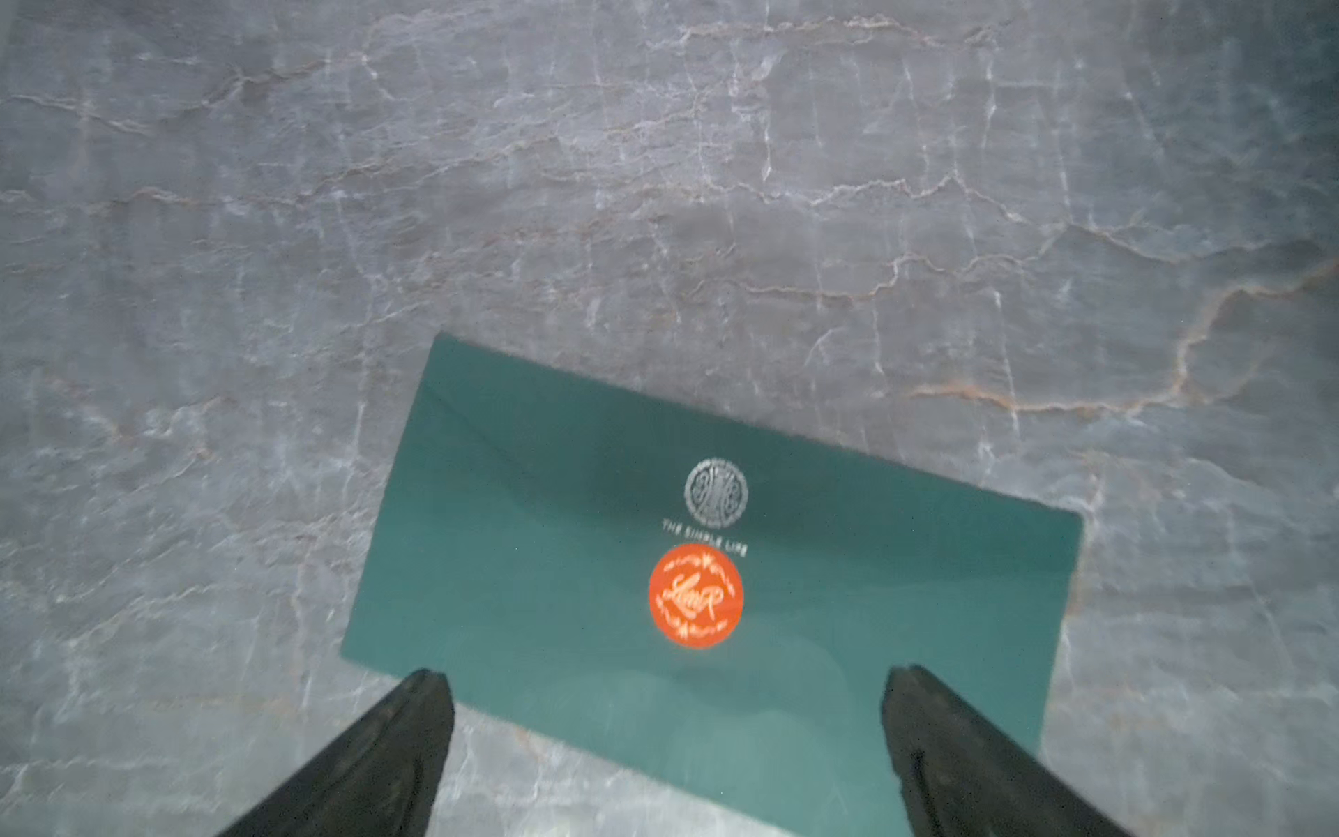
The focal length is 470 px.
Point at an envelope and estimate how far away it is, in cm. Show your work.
Location: (667, 579)
Edges: (378, 516), (1044, 704)
Apparent span = √((1044 - 378)² + (704 - 516)²) = 692 px
Physical span ≈ 21.8 cm
Distance = focal length × physical span / apparent span = 470 × 21.8 / 692 = 14.8 cm
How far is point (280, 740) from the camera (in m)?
0.157
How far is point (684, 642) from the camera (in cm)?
14.9
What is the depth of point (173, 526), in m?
0.168
